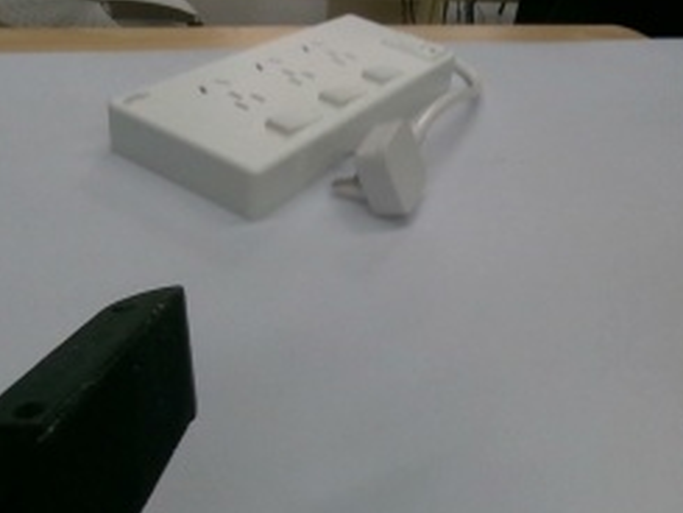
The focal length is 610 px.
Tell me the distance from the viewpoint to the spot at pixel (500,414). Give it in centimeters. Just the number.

20.1

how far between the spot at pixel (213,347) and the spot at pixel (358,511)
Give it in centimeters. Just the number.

7.6

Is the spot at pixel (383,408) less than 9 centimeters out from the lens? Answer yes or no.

No

